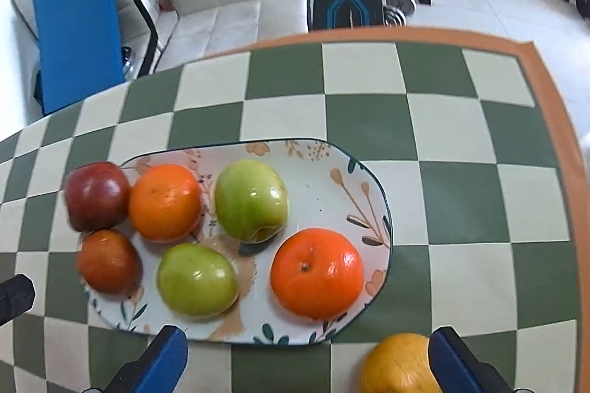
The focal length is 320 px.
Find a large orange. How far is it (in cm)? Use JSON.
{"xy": [315, 268], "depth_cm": 19.5}
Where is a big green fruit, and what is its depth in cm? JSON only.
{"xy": [249, 195], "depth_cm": 21.0}
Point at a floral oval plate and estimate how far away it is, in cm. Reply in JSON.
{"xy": [333, 193], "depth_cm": 25.3}
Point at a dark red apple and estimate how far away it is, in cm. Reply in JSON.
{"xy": [96, 191], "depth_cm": 21.0}
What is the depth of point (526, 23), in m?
1.156
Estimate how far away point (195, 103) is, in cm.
30.2
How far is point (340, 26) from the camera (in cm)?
105.6
